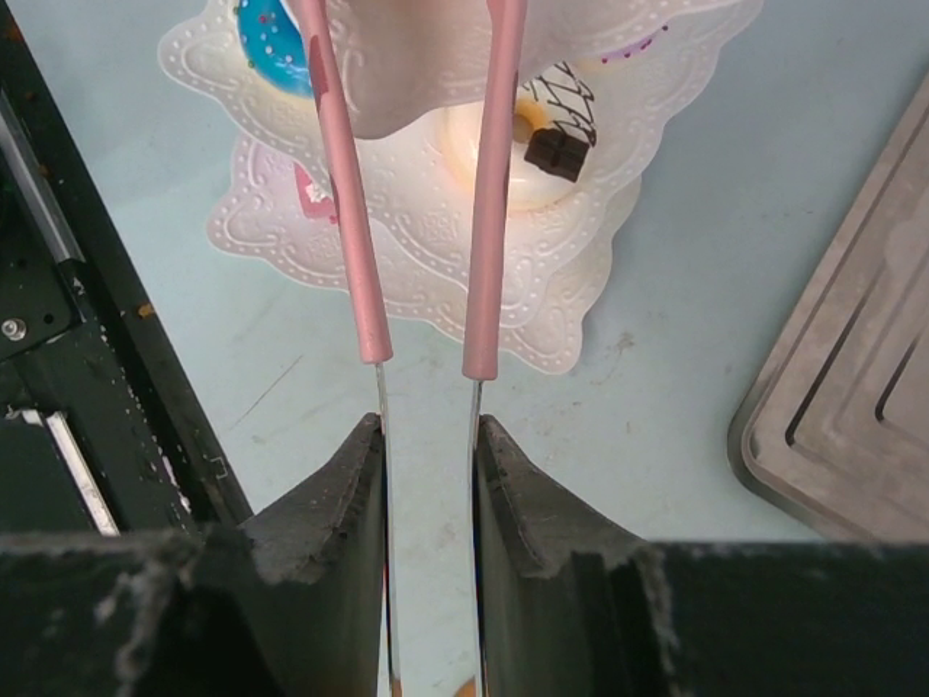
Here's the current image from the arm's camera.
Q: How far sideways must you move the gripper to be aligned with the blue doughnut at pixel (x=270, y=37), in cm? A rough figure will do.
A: left 6cm
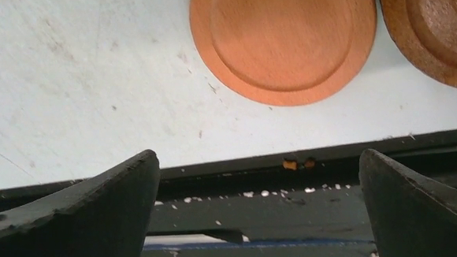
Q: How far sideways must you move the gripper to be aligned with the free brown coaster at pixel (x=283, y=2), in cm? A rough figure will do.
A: right 1cm
